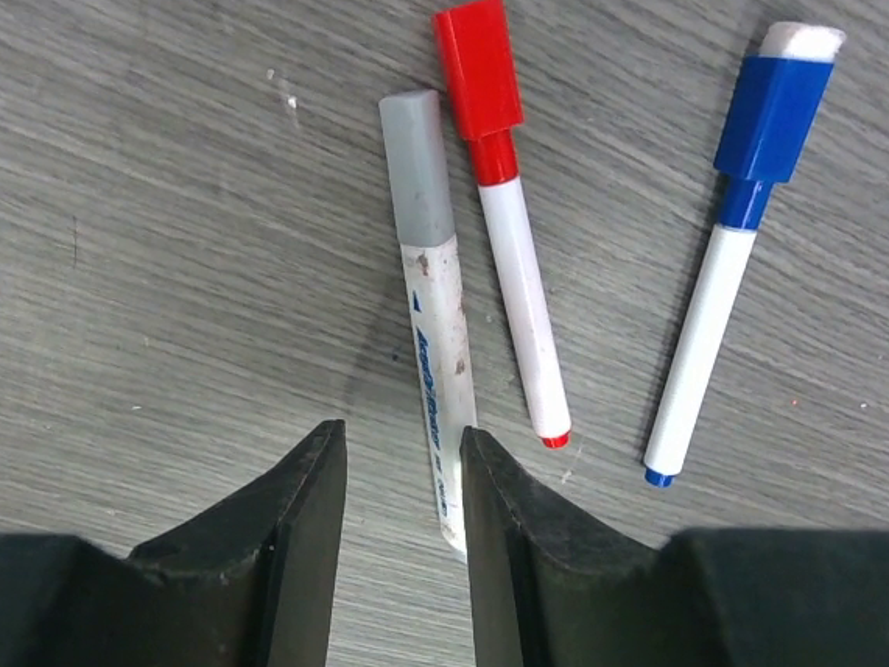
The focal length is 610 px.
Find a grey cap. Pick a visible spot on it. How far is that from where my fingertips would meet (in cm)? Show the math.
Where the fingertips would meet: at (400, 435), depth ≈ 14.9 cm
Grey cap: at (411, 114), depth ≈ 12.0 cm
Ahead = object depth − fingertip depth = 12.0 − 14.9 = -2.9 cm
Right of the fingertips ≈ 0.3 cm
Down from the fingertips ≈ -6.6 cm
Total distance = √(ahead² + right² + down²) = √((-2.9)² + 0.3² + (-6.6)²) = 7.2 cm
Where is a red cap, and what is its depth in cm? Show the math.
Position in the image: (474, 35)
Edge pixels: (452, 98), (518, 86)
Span in the image = √((518 − 452)² + (98 − 86)²) = 67 px
Actual span ≈ 1.3 cm
Depth = focal length × actual span / span in the image = 610 × 1.3 / 67 = 11.8 cm
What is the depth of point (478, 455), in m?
0.12
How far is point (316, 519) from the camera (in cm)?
10.3
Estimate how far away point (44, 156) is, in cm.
12.4
